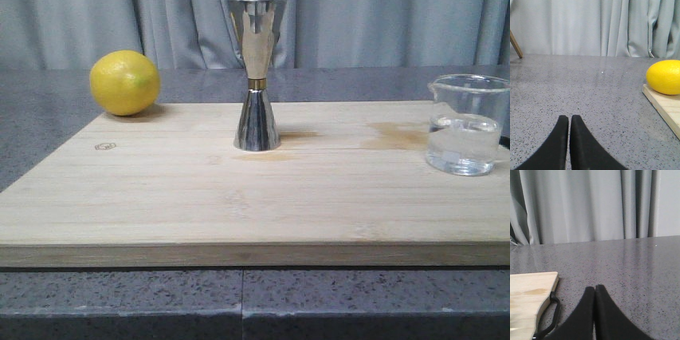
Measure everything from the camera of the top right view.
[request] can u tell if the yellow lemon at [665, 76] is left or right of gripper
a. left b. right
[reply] b
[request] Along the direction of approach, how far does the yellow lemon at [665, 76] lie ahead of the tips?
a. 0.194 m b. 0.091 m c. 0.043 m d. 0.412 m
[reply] a
